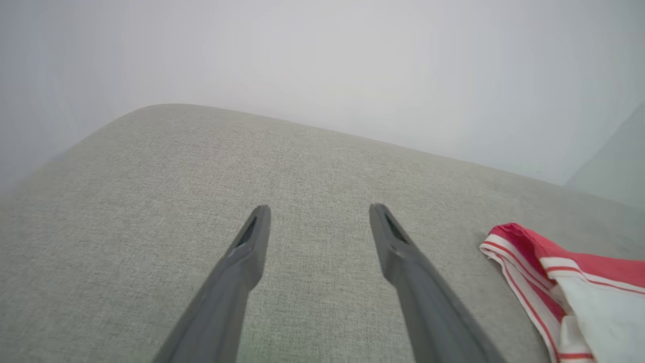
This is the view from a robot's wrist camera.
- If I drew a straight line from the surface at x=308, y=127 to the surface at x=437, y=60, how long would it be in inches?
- 12.7 inches
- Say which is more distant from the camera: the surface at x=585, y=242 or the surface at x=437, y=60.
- the surface at x=437, y=60
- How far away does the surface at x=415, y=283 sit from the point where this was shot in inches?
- 2.7 inches
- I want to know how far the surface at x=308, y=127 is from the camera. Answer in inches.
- 16.7 inches
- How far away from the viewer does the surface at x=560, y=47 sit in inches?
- 19.0 inches
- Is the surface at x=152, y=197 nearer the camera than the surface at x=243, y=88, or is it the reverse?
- the surface at x=152, y=197
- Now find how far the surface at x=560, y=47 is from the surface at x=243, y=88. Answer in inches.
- 26.5 inches
